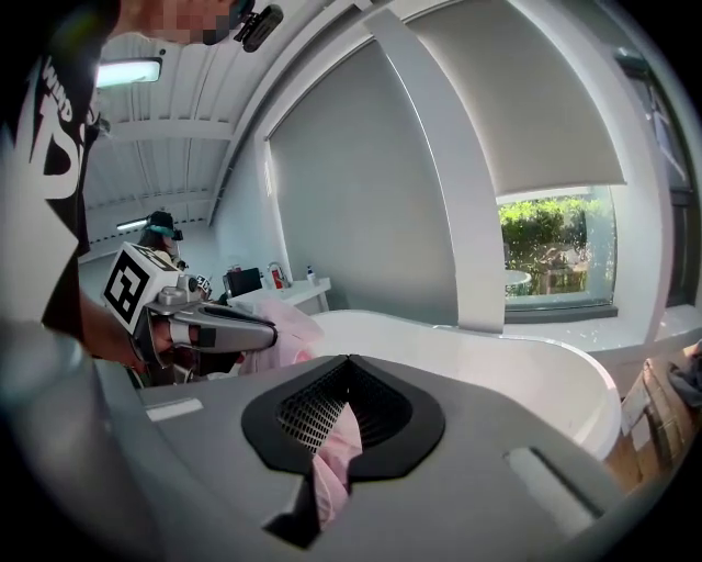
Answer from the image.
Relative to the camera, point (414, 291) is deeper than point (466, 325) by 0.29 metres.
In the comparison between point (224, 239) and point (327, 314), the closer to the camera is point (327, 314).
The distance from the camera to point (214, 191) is 2.40 metres.
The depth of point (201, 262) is 3.42 metres.
